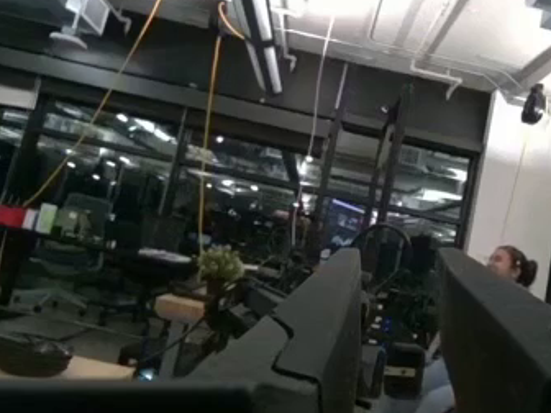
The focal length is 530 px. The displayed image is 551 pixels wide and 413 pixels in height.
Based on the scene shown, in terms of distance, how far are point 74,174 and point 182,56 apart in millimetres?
1370

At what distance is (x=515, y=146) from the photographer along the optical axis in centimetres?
407.4

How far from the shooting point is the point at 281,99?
4.60 meters

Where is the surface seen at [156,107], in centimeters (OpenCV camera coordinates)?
(-101.3, -86.7, 477.9)

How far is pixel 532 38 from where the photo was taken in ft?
11.06

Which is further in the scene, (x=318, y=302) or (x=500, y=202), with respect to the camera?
(x=500, y=202)

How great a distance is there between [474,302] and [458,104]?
4.72m

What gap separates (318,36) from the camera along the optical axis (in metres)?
4.14

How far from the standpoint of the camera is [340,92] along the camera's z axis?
450.3 cm

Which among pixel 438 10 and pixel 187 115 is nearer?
pixel 438 10

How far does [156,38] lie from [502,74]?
9.727 ft

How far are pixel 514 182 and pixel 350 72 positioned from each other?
1666mm

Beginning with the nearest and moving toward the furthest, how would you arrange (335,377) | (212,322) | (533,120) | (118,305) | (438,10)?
(335,377), (212,322), (438,10), (533,120), (118,305)

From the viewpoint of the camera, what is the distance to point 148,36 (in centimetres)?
479.5

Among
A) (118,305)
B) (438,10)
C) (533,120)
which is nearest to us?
(438,10)

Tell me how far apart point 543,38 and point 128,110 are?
11.193 feet

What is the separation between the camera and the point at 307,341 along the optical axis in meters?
0.07

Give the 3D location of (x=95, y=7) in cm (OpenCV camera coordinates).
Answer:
(-143.8, -162.1, 448.1)

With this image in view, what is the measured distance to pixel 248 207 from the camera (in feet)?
15.18

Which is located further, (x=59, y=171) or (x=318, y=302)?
(x=59, y=171)

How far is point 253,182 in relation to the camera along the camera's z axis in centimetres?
464.0

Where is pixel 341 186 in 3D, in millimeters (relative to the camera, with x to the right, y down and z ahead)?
(564, -174, 4438)

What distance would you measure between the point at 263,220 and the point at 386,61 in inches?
66.24
